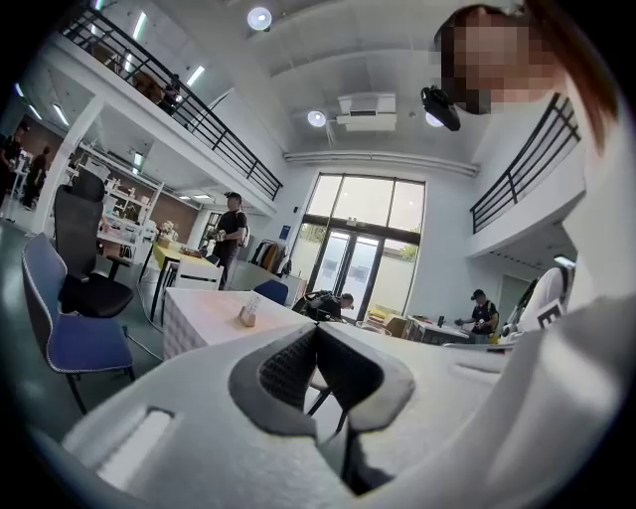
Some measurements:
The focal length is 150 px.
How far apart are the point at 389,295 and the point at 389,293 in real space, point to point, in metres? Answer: Looks like 0.051 m.
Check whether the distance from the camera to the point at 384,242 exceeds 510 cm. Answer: no
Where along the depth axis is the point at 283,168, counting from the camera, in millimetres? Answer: Estimated at 5237 mm.
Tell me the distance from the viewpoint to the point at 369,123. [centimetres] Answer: Approximately 325.0 cm.
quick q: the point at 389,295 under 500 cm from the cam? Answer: yes
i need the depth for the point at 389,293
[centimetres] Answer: The point at 389,293 sits about 353.9 cm away.
